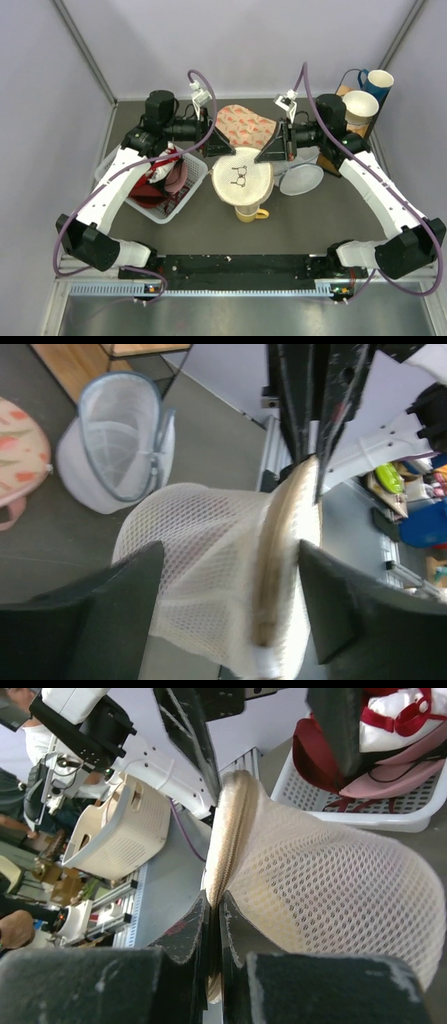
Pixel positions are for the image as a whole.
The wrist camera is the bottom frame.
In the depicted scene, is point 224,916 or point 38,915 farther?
point 38,915

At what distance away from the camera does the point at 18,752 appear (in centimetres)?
126.8

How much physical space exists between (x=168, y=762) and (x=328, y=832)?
375mm

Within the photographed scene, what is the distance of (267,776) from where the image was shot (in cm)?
72.0

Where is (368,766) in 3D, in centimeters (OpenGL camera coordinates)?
(23.9, 15.2, -44.8)

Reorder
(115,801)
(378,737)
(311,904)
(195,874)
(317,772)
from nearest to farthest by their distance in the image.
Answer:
(311,904) < (378,737) < (317,772) < (195,874) < (115,801)

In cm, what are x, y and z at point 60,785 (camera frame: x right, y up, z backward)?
(-46.8, 20.9, -77.8)

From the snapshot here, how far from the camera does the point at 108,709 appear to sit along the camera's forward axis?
41.2 centimetres

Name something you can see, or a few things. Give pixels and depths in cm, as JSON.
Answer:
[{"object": "laundry bag", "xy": [327, 890], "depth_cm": 17.5}]

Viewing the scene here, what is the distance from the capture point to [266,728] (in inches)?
30.02

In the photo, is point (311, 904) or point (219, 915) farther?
point (311, 904)

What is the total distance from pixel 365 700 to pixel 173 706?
36.1cm

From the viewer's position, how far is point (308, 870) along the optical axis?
0.586ft

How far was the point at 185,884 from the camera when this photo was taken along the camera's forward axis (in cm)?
75.6

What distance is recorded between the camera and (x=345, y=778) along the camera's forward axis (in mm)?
456

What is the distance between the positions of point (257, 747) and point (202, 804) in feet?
1.290

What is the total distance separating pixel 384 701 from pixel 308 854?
0.320 meters

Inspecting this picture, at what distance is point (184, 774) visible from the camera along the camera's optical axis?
50.7 cm
